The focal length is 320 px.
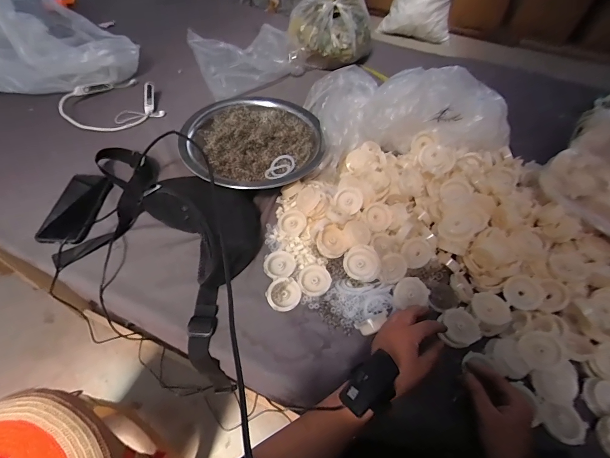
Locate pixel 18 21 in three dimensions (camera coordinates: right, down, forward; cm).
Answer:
(-80.7, -58.5, 91.5)

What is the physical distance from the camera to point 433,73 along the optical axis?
58.1 centimetres

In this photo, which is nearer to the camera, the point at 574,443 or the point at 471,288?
the point at 574,443

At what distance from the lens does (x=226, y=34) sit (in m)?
1.140

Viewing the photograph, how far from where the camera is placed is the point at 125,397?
3.265ft

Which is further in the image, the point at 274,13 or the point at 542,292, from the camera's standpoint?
the point at 274,13

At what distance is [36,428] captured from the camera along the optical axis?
544mm

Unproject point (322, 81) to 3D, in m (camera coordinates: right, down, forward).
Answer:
(0.042, -0.351, 0.774)

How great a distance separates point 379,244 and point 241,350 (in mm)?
298

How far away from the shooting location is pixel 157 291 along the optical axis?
0.540m

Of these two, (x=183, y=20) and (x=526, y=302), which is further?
(x=183, y=20)

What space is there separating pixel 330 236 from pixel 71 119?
68.8cm

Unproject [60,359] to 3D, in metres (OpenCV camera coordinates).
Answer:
(-0.799, 0.426, 1.060)

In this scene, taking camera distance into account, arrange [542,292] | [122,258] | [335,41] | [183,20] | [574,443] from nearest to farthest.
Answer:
[574,443] < [542,292] < [122,258] < [335,41] < [183,20]

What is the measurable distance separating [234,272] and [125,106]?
58.0 centimetres

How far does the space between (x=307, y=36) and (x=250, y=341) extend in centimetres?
88.7

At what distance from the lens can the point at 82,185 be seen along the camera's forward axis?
644 millimetres

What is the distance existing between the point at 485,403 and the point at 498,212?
307 mm

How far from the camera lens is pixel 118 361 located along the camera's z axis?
1.077m

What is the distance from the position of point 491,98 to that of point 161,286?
80.0 centimetres

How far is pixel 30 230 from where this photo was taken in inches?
22.43

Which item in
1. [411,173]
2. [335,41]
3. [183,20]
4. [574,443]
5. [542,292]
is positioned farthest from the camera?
[183,20]

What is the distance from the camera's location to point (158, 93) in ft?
2.767
